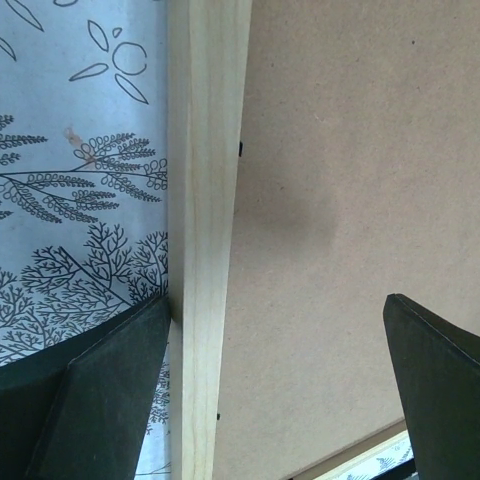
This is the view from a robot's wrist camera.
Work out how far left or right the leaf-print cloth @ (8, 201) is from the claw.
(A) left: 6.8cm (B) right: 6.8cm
(A)
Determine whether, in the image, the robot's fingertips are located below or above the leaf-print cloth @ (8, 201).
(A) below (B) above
(A)
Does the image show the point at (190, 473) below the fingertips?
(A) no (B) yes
(B)
